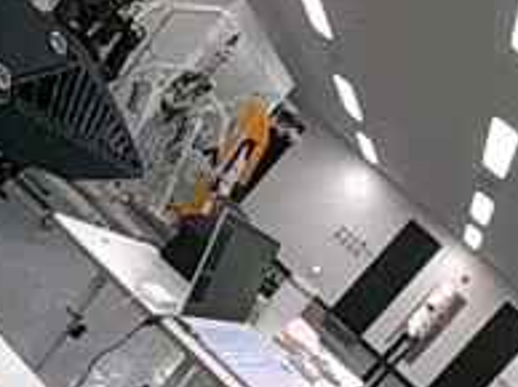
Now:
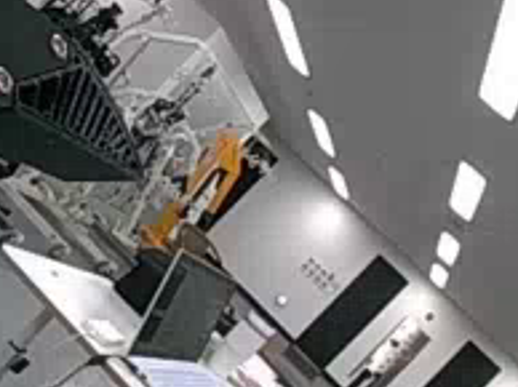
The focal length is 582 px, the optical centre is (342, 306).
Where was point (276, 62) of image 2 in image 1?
[299, 29]
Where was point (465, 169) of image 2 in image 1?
[498, 125]
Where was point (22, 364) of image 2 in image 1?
[80, 329]
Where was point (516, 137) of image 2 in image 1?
out of view
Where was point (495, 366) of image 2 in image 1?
out of view
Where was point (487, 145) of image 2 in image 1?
out of view
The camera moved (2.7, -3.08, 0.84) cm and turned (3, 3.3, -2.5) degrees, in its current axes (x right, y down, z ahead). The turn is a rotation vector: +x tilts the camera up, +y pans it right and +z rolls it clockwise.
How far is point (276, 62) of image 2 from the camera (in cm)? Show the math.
In image 1: (299, 29)
Lens distortion: small
Without the rotation = (299, 29) rotated by (-3, -3.3, 2.5) degrees = (278, 62)
Parallax in x = 278 - 276 = 2 px, too small to triangulate
Depth by eye ~ 681.4 cm
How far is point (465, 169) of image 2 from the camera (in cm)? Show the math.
In image 1: (498, 125)
Lens distortion: small
Without the rotation = (498, 125) rotated by (-3, -3.3, 2.5) degrees = (467, 166)
Parallax in y = 166 - 169 = -3 px, too small to triangulate
Depth by eye ~ 499.5 cm
